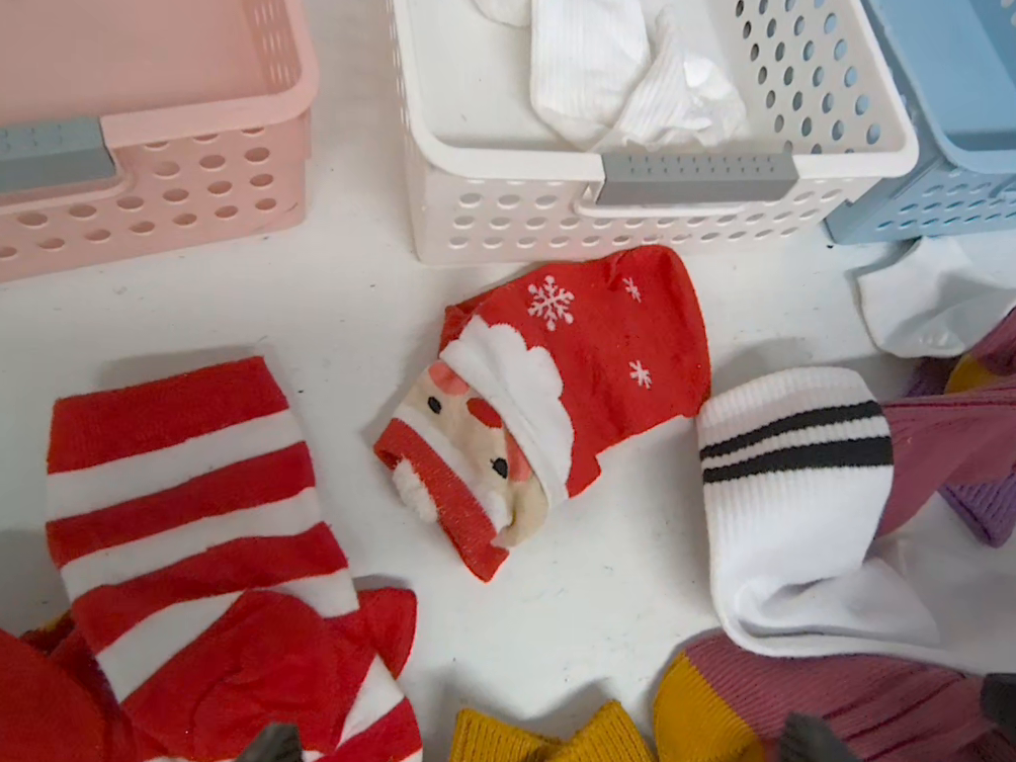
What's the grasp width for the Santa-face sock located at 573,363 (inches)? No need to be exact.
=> 3 in
